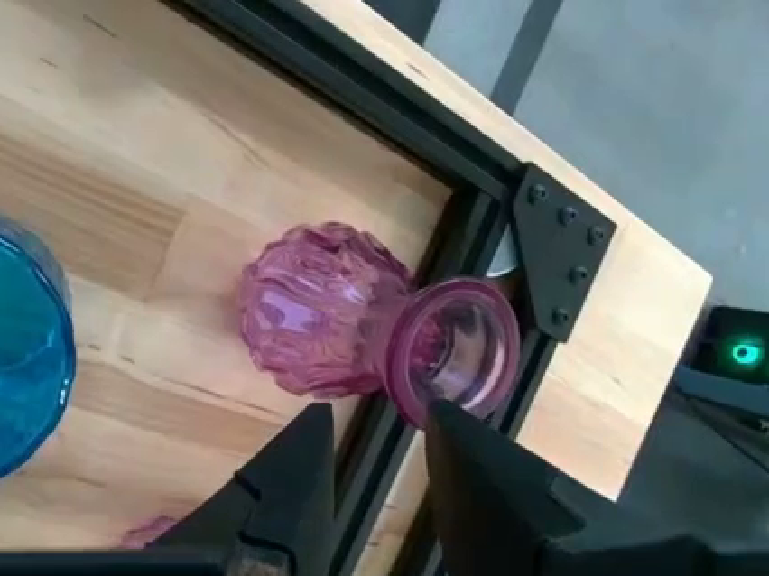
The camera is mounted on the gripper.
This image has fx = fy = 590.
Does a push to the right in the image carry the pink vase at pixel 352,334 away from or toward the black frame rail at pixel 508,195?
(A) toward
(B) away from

A

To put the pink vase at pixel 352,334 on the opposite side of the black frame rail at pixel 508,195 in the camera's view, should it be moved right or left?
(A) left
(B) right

B

